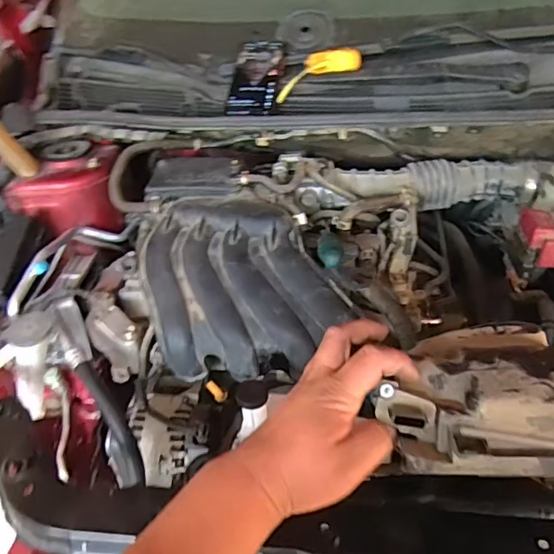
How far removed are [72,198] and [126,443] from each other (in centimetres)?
48.3

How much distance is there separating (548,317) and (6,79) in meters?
1.031

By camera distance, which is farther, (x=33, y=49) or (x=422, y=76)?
(x=33, y=49)

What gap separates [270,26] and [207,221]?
383 mm

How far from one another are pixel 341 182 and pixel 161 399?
0.440 metres

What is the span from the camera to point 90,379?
0.689 meters

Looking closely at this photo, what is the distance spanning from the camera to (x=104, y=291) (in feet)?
2.636

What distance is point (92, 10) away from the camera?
3.501ft

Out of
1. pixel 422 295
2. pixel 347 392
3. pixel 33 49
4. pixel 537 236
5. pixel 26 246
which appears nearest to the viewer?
pixel 347 392

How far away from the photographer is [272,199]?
799 mm

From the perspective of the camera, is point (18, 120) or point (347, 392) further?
point (18, 120)

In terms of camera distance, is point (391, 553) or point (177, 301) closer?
point (391, 553)

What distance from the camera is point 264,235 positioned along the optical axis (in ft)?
2.465

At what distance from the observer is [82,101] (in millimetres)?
963

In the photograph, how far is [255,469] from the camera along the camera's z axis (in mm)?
381

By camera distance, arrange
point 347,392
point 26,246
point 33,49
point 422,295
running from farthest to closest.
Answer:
1. point 33,49
2. point 26,246
3. point 422,295
4. point 347,392

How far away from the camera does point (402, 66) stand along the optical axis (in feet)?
2.670

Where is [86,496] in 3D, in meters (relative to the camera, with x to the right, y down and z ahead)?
(-0.200, 0.230, 0.549)

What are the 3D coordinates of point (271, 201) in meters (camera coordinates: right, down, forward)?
(-0.009, -0.115, 0.797)

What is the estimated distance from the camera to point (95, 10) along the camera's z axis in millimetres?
1065

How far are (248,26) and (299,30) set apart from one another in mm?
105

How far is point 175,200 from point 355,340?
0.468 m

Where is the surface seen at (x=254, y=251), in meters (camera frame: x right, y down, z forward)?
(-0.032, -0.037, 0.749)
